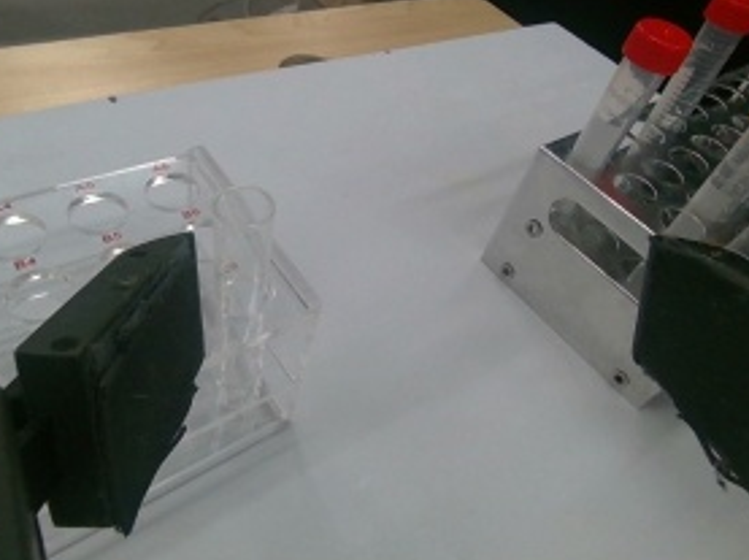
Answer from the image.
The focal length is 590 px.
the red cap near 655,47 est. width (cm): 2.0
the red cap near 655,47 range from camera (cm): 20.4
